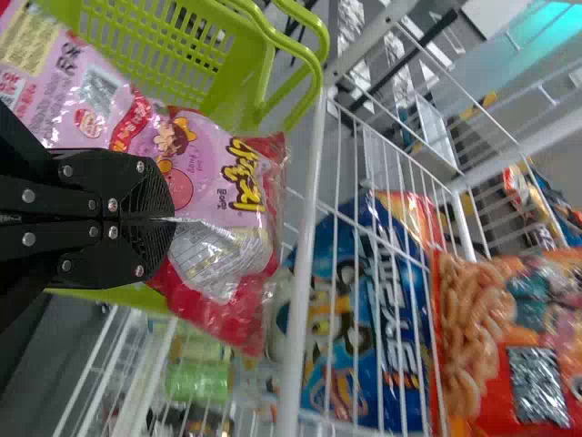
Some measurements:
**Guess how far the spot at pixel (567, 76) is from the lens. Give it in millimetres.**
1705 mm

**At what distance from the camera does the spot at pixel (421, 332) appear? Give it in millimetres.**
361 mm

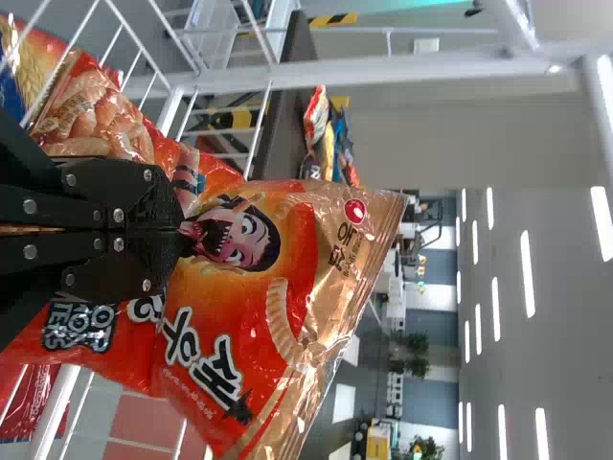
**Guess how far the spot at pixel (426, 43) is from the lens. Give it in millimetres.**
1768 mm

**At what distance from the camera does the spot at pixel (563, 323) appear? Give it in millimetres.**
3797 mm

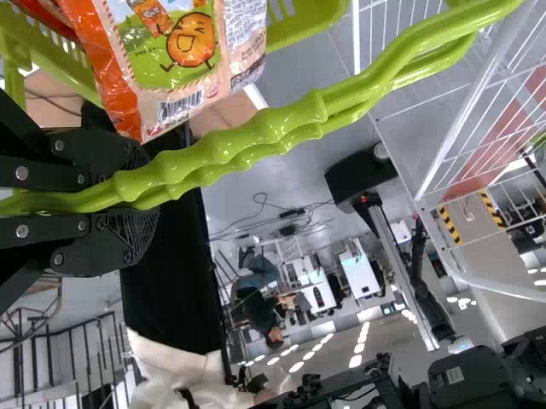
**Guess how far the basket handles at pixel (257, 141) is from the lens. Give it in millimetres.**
136 mm

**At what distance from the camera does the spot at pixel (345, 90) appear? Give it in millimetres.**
142 mm

